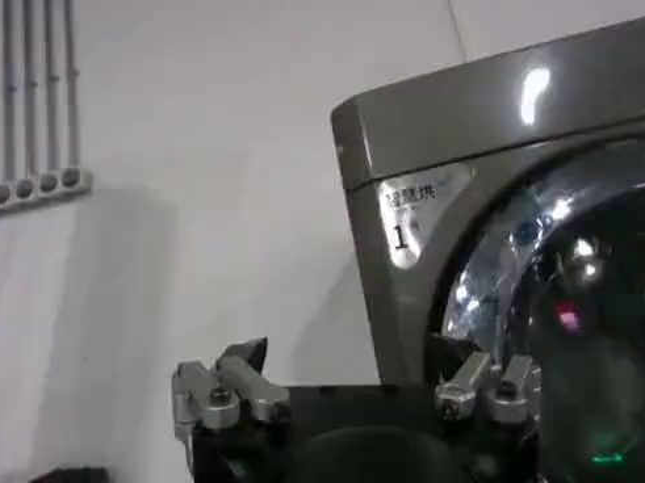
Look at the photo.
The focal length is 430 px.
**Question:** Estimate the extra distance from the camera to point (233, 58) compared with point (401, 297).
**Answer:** 99.3 cm

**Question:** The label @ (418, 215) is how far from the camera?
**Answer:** 55.2 cm

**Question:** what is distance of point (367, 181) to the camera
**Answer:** 57.8 cm

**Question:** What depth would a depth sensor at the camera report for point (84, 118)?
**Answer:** 162.4 cm

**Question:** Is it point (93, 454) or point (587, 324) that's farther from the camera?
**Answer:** point (93, 454)

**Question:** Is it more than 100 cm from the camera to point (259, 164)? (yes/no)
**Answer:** yes

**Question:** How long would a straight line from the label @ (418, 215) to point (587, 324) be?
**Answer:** 24.5 cm

